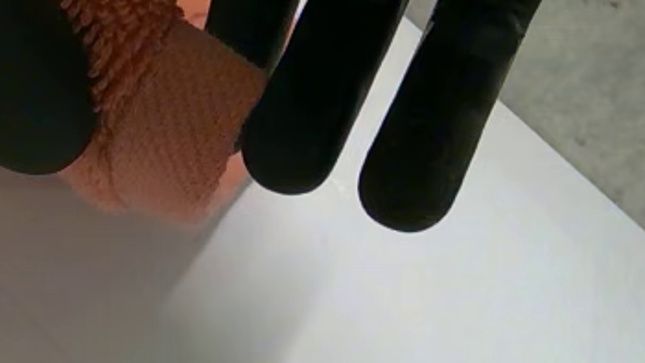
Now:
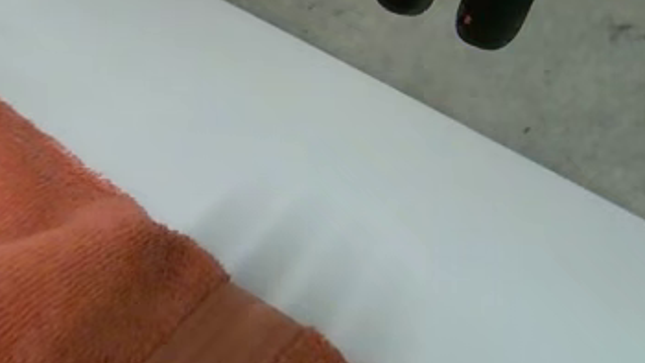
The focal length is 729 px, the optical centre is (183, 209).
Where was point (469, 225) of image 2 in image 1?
hidden
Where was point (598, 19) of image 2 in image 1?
out of view
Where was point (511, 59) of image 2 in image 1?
out of view
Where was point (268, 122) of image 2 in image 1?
out of view
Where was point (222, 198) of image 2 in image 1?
hidden
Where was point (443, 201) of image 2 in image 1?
hidden
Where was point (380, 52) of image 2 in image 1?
out of view
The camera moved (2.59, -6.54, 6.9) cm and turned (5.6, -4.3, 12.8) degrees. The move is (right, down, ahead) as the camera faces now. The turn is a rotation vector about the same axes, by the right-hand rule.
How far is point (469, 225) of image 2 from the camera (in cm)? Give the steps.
Match in image 1: hidden, so can't triangulate
Depth by eye ≈ 39.7 cm
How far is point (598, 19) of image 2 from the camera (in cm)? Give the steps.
Match in image 1: out of view, so can't triangulate
Depth by eye ≈ 49.3 cm
